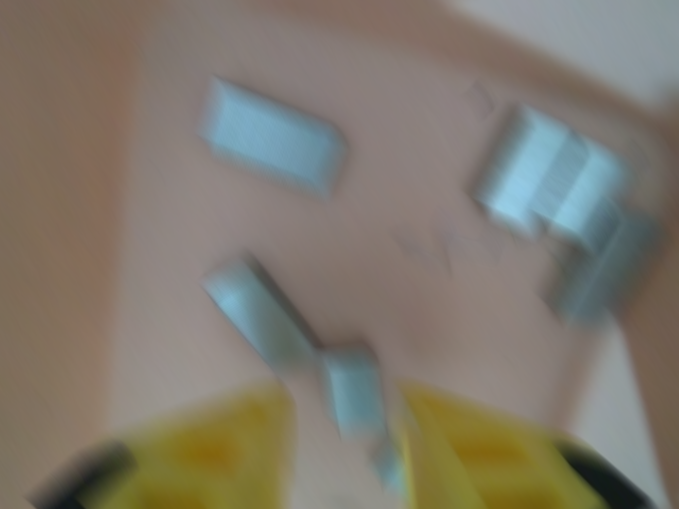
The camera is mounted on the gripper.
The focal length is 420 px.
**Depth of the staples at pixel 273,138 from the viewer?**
3.2in.

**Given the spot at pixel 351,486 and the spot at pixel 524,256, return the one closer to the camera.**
The spot at pixel 524,256.

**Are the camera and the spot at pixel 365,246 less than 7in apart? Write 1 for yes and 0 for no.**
1

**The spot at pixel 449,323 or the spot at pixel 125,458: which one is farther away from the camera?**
The spot at pixel 449,323.

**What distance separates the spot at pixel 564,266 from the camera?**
3.7in.

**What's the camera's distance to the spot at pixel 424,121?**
3.3in.

